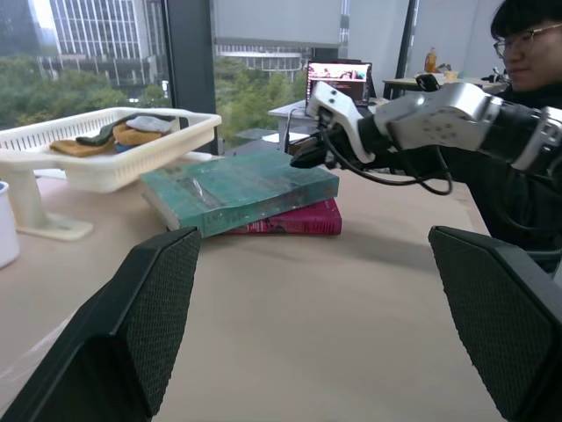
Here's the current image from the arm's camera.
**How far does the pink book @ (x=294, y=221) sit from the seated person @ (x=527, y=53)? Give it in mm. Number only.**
747

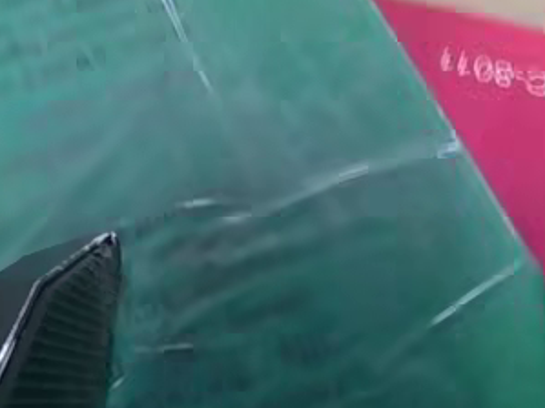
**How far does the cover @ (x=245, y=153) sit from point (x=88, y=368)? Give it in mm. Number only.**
46

